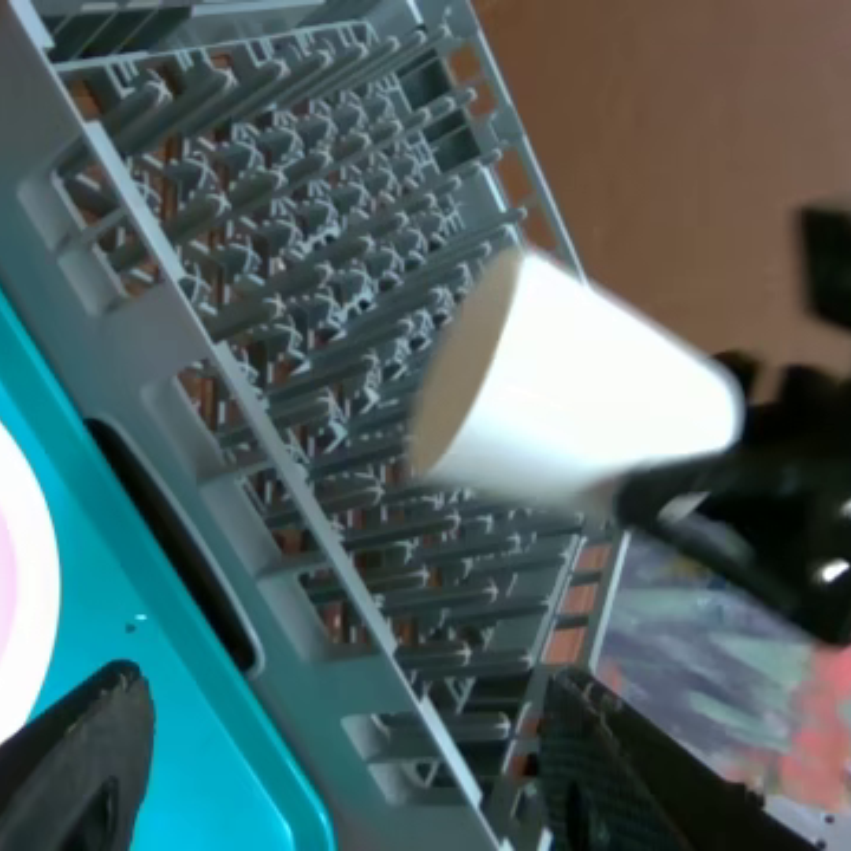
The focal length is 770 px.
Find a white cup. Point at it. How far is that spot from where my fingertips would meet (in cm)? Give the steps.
Where the fingertips would meet: pixel (341, 699), depth ≈ 9.5 cm
White cup: pixel (570, 398), depth ≈ 21.9 cm
Forward = object depth - fingertip depth = 21.9 - 9.5 = 12.4 cm
Right of the fingertips ≈ 6.4 cm
Down from the fingertips ≈ -4.2 cm
Straight-line distance = √(forward² + right² + down²) = √(12.4² + 6.4² + (-4.2)²) = 14.6 cm
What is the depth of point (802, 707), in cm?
101.8
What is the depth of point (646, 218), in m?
0.843
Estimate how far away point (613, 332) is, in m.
0.227
